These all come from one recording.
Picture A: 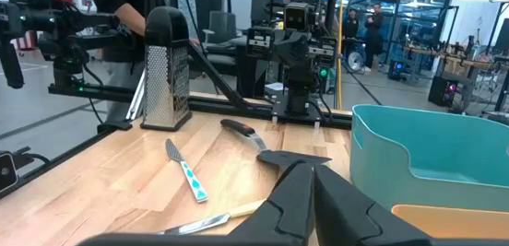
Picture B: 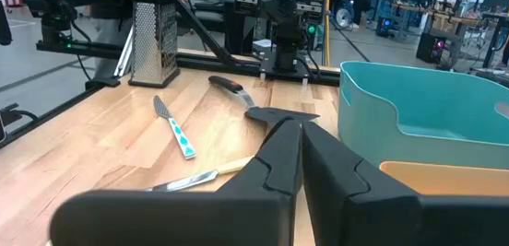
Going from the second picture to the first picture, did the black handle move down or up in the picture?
down
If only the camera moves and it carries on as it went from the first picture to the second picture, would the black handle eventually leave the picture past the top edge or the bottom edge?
the top edge
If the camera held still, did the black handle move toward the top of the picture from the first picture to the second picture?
yes
